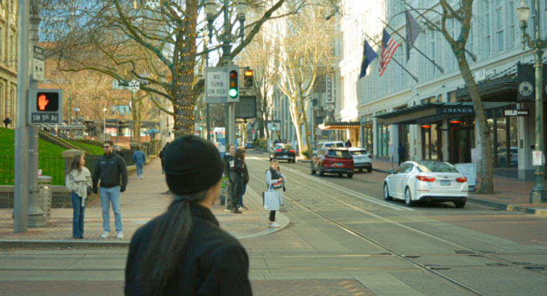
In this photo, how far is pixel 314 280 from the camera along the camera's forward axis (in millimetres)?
7355

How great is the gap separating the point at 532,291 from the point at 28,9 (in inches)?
407

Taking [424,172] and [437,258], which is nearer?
[437,258]

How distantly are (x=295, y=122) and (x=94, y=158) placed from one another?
32.2 m

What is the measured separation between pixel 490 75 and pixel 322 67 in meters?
29.8

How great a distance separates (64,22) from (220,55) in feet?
36.0

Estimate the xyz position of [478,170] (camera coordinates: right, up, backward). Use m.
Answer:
(11.78, -1.31, -30.84)

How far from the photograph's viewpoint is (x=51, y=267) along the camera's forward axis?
8258 mm

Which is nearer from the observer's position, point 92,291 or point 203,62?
point 92,291

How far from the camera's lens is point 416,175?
16.7 metres

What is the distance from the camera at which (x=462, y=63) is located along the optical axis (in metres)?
19.7

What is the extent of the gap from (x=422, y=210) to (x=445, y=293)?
995 cm

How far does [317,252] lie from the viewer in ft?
31.5

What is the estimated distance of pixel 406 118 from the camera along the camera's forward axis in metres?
32.5

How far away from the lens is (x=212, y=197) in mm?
2084

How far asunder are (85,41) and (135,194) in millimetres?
5971

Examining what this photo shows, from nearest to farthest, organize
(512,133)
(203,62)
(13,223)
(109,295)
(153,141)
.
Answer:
(109,295) < (13,223) < (512,133) < (203,62) < (153,141)

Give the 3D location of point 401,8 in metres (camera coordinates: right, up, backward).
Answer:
(9.68, 10.54, -40.41)

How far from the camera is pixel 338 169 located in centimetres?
2948

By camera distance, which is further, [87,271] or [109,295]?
[87,271]

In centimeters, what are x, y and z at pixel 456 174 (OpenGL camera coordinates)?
(563, -82, -1648)

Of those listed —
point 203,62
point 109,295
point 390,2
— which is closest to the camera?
point 109,295

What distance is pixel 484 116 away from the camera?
19.8 m
